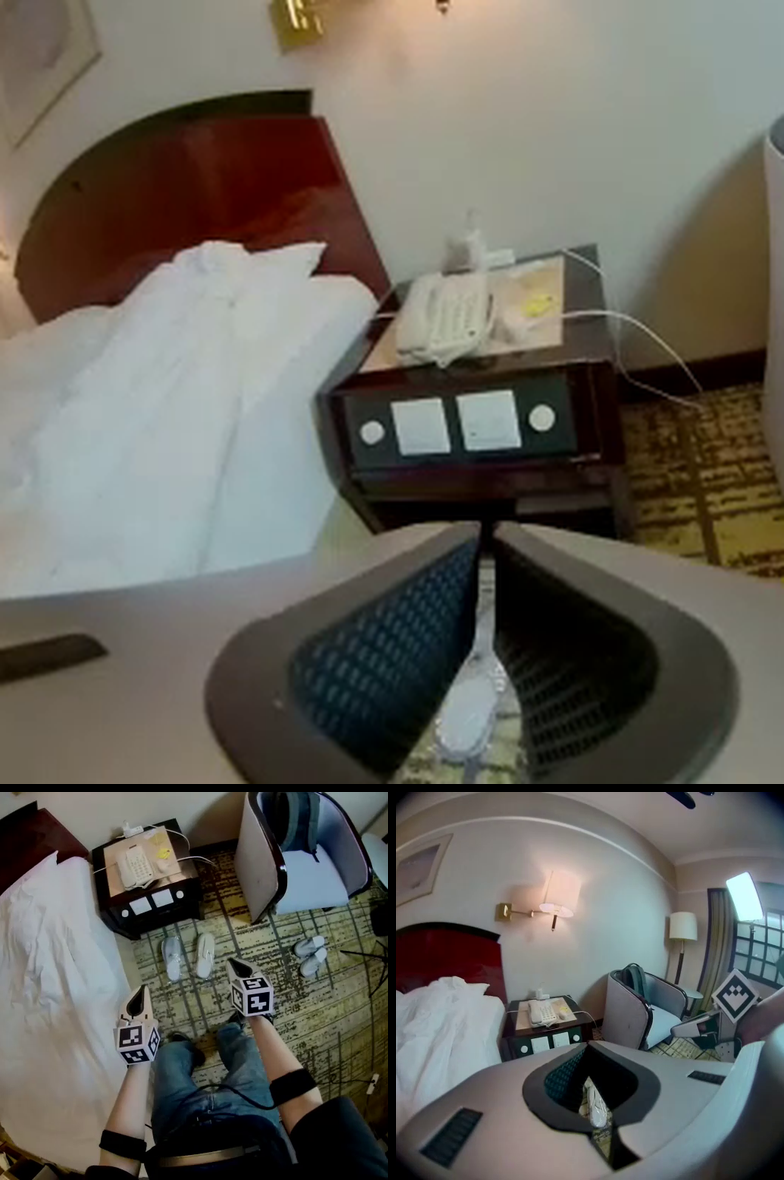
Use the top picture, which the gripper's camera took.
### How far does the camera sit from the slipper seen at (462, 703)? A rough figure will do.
68 centimetres

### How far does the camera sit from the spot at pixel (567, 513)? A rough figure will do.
82 centimetres

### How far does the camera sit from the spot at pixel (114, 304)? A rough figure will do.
160 centimetres

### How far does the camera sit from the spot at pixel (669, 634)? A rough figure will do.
5 centimetres

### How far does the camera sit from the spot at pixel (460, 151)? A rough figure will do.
83 centimetres

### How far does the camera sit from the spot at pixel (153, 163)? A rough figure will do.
112 centimetres

